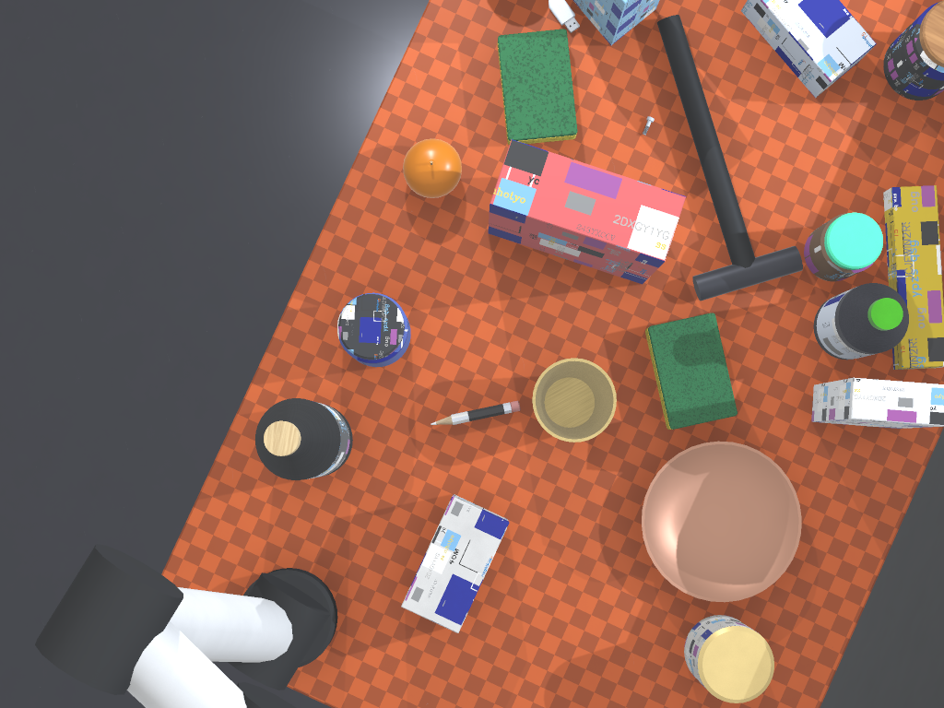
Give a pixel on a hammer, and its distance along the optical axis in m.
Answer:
(719, 182), 1.664 m

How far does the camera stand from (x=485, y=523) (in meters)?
1.589

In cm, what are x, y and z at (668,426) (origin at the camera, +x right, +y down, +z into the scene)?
(20.2, 7.4, 165.3)

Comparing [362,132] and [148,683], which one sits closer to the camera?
[148,683]

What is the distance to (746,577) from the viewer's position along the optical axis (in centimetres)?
165.1

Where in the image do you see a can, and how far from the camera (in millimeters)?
(729, 658), 1552 millimeters

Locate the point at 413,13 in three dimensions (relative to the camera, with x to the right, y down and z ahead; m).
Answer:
(-0.095, -0.551, 2.612)

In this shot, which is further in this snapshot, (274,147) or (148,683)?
(274,147)

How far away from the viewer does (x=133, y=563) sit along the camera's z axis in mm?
1206

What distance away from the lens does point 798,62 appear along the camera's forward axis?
1.659m

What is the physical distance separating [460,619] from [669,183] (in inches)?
19.72

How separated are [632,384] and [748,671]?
0.317 m

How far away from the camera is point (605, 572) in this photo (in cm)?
166.7

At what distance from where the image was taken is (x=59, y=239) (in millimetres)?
2592

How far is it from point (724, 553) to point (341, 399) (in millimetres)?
426

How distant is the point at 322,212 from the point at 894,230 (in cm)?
116.3

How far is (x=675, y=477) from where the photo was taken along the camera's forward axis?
1658 millimetres

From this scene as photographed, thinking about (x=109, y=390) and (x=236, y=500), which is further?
(x=109, y=390)

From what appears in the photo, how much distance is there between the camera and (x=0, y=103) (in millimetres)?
2605
